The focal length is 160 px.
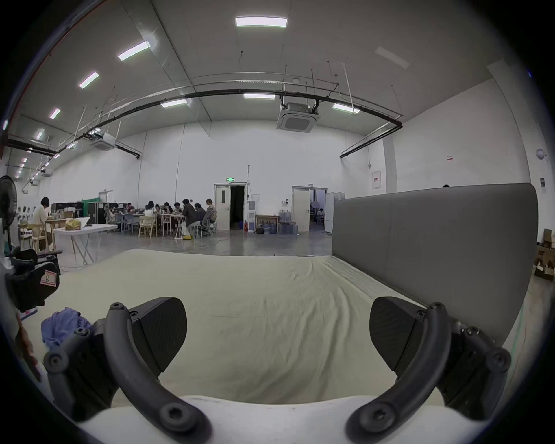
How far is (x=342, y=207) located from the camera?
1.270 metres

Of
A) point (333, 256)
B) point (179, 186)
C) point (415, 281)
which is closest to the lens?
point (415, 281)

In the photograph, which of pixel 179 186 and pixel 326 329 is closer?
pixel 326 329

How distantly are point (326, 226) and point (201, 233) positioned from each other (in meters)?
5.386

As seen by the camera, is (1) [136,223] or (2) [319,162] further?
(2) [319,162]

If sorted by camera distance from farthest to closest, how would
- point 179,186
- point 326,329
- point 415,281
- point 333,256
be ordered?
point 179,186
point 333,256
point 415,281
point 326,329

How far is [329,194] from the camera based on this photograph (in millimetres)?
7146

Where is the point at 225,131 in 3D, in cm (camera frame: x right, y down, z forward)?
(-247.6, -438.4, 688.4)

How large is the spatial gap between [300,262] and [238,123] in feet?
26.002

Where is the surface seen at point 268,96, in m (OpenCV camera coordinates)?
(-0.356, -4.780, 5.075)

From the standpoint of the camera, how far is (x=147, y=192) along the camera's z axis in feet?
21.456

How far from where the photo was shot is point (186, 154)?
6.709m

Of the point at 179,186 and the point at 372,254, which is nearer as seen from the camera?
the point at 372,254

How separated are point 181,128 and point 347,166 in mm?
8780

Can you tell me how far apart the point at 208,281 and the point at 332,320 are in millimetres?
645

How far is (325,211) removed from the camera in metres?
7.656

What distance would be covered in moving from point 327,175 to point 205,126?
6.256m

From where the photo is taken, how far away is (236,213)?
25.147 ft

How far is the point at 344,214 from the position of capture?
123.7 cm

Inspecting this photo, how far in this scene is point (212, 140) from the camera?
6.841 m

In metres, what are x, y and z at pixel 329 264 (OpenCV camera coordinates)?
(0.389, 0.316, 1.168)

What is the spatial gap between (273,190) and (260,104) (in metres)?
3.889

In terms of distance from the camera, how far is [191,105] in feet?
14.668
